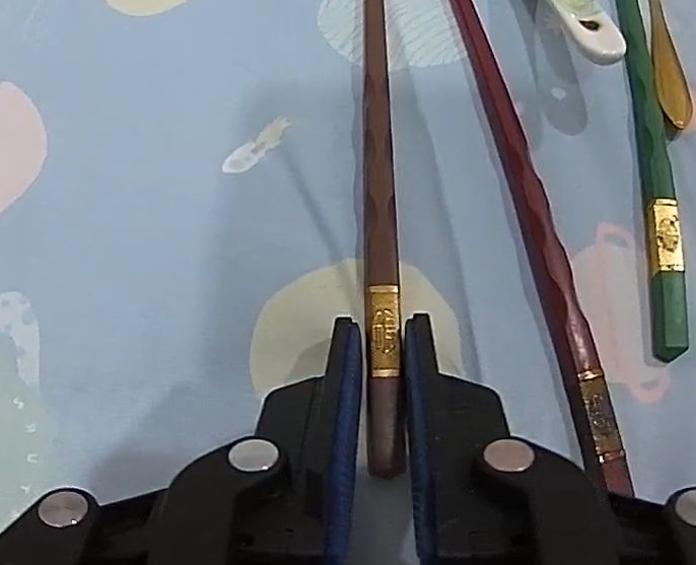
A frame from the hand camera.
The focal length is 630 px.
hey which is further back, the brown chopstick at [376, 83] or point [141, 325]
Looks like the brown chopstick at [376, 83].

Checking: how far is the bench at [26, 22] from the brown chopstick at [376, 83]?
Just about 114 mm.

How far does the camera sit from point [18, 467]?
Depth: 118 mm.

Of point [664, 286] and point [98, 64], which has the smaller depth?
Point [664, 286] sits closer.

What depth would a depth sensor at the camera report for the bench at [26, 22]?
Depth: 167 mm.

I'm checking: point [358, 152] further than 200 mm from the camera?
No

